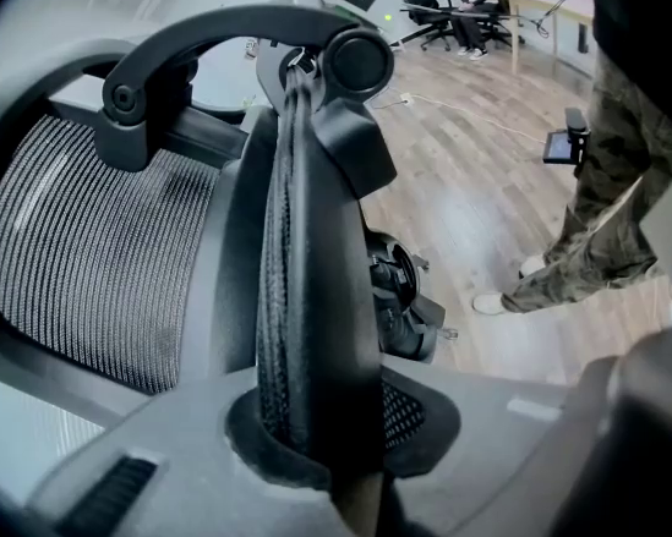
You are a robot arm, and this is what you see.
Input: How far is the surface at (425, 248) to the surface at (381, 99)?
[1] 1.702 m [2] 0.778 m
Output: 1
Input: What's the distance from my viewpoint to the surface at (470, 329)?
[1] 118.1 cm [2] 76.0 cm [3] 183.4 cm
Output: 2
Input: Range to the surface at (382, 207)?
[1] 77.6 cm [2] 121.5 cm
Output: 2
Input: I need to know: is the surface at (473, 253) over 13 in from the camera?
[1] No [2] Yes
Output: 2
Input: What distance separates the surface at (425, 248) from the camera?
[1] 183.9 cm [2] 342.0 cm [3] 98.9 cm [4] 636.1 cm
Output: 3
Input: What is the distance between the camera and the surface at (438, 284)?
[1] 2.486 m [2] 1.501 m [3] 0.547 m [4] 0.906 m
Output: 4
